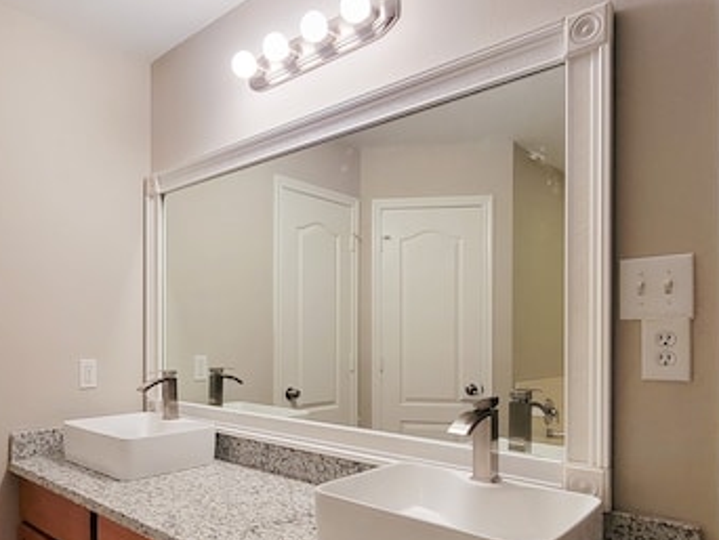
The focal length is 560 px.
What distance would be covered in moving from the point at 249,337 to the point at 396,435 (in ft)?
2.46

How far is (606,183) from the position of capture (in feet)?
3.98

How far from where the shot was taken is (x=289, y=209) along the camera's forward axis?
1.95 meters

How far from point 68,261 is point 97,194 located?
0.30m

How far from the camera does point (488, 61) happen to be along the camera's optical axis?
143cm

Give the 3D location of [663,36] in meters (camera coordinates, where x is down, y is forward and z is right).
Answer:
(-0.43, 1.21, 0.56)

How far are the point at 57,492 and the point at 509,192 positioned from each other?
1521 mm

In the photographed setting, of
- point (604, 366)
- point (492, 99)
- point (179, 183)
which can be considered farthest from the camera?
point (179, 183)

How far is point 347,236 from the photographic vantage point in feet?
5.83

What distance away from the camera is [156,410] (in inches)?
85.3

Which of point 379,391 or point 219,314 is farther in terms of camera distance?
point 219,314

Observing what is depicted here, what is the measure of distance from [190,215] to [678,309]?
5.66 feet

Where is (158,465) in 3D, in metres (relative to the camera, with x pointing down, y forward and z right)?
(0.62, 1.66, -0.64)

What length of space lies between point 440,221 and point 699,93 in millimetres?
613

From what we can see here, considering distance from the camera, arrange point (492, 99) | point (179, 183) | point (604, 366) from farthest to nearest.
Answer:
point (179, 183) → point (492, 99) → point (604, 366)

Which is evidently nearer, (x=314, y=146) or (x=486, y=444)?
(x=486, y=444)

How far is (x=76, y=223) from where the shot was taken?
6.75 ft

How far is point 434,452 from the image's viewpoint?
1.44 meters

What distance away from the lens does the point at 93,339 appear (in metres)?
2.06

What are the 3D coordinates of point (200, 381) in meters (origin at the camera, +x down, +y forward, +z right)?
(0.45, 2.14, -0.64)

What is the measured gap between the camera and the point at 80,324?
6.65 feet

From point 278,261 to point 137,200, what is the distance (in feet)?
2.47

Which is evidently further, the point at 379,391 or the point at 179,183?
the point at 179,183
